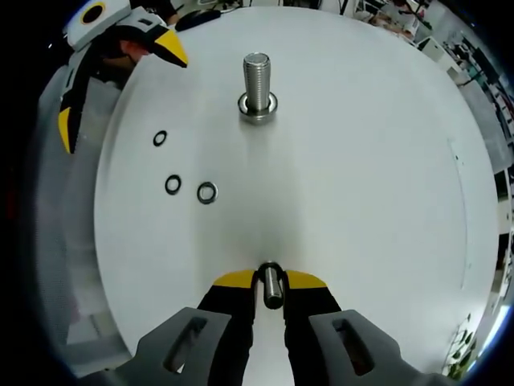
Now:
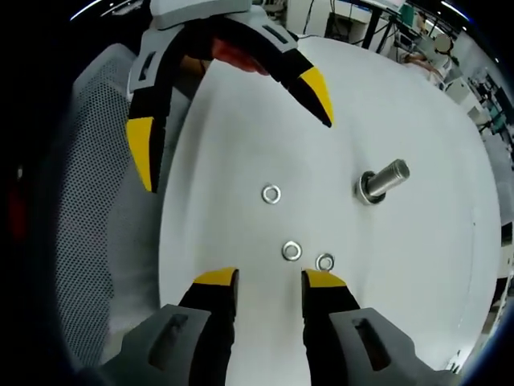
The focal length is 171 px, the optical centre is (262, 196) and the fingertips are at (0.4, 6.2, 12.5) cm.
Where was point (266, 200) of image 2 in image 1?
[156, 144]
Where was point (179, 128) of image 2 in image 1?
[110, 115]
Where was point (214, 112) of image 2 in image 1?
[136, 92]
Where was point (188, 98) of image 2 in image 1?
[119, 89]
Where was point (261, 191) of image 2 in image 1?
[154, 138]
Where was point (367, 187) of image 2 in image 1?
[249, 106]
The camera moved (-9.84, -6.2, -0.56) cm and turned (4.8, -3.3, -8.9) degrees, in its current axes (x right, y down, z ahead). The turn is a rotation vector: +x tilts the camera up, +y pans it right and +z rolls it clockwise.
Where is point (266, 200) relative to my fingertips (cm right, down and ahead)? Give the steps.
Match in image 1: (156, 144)
Lens distortion: too large to triangulate
Depth by eye ≈ 16.9 cm
Right of the camera = (x - centre x) * depth / focal length = (266 - 262) * 16.9 / 171 = 0.4 cm
Down from the camera = (y - centre y) * depth / focal length = (200 - 196) * 16.9 / 171 = 0.4 cm
From the fingertips = (right, down, depth) - fingertips = (0.4, 0.4, 16.9) - (0.4, 6.2, 12.5) = (0.0, -5.8, 4.4) cm
Is that point where the fingertips would close? no
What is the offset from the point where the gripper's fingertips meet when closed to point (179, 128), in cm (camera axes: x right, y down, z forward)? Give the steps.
Match in image 1: (110, 115)
Lens distortion: too large to triangulate
Depth by eye ≈ 20.3 cm
Right of the camera ≈ -11.5 cm
Down from the camera ≈ -9.5 cm
From the fingertips = (right, down, depth) - fingertips = (-11.5, -9.5, 20.3) - (0.4, 6.2, 12.5) = (-11.9, -15.7, 7.8) cm
Is that point where the fingertips would close? no
